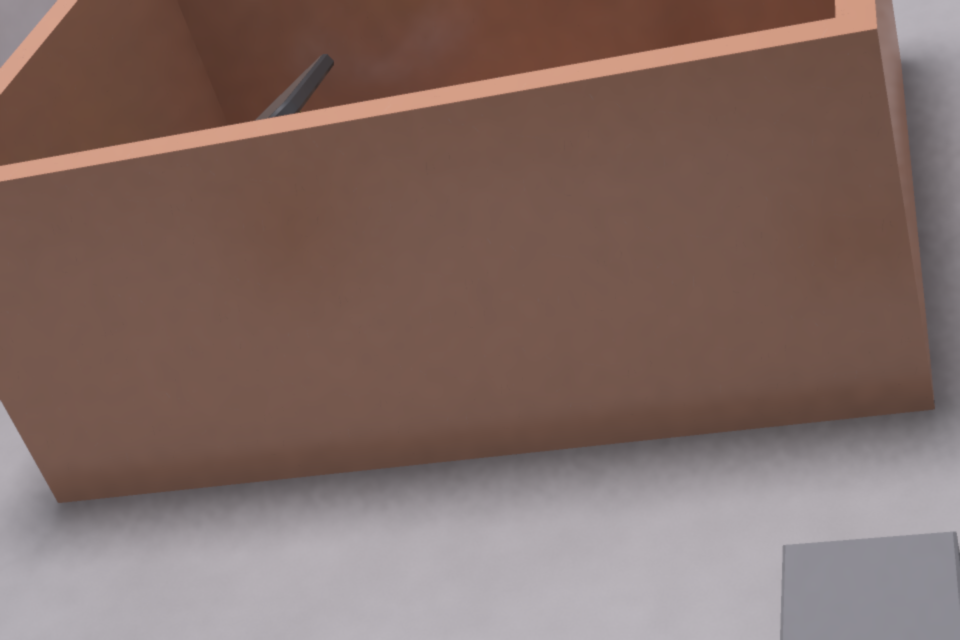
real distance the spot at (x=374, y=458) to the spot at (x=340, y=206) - 13.1 centimeters
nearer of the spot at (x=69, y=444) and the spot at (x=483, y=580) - The spot at (x=483, y=580)
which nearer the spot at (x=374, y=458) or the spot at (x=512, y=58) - The spot at (x=374, y=458)
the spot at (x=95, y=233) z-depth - 65.9 centimeters
